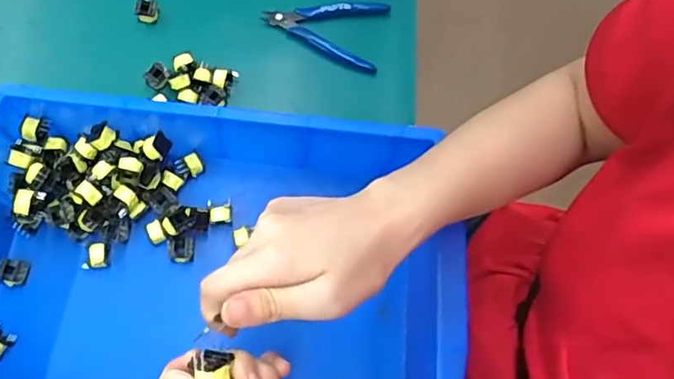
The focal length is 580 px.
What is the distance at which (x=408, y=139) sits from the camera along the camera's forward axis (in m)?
0.444

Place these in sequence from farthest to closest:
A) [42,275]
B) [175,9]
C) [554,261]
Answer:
[175,9] > [42,275] > [554,261]

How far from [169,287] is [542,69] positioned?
6.449 ft

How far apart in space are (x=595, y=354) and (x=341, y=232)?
0.147 m

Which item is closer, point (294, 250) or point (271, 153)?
point (294, 250)

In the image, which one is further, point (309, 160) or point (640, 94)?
point (309, 160)

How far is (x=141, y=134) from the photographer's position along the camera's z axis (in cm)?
45.4

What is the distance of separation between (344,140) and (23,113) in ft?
0.838

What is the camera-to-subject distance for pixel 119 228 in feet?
1.511

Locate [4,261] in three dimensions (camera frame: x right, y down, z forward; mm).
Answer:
(-264, 58, 433)

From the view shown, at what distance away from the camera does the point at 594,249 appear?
35.1cm

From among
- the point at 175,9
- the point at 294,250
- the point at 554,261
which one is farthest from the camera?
the point at 175,9

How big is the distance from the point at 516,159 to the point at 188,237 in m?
0.256

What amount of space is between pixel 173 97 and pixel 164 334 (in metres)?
0.204

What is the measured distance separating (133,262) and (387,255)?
0.236m

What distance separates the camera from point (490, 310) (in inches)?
20.44

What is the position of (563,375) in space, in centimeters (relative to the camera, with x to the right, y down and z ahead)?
(12.8, 10.6, 35.6)

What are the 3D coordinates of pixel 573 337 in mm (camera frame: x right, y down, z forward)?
(131, 83, 349)

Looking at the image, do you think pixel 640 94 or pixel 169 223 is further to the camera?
pixel 169 223

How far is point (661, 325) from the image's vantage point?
0.946 feet

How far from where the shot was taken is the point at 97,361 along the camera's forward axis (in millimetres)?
440

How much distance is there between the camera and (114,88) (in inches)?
20.11

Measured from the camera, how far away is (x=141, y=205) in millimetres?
466
